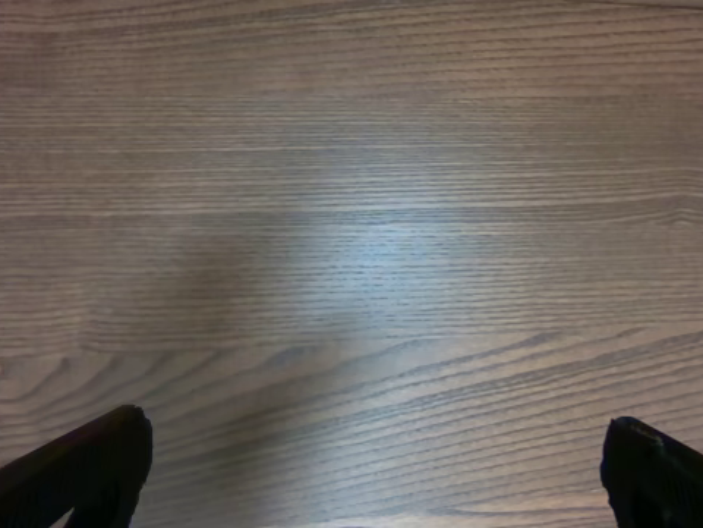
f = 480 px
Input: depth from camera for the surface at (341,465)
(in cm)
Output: 32.5 cm from the camera.
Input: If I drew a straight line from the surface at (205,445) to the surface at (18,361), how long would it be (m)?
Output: About 0.128 m, straight-line.
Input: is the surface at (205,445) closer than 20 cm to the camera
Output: No.
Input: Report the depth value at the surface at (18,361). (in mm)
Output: Roughly 310 mm from the viewpoint.
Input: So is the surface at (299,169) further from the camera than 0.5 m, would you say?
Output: No.
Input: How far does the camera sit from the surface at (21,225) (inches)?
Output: I'd estimate 12.4 in.
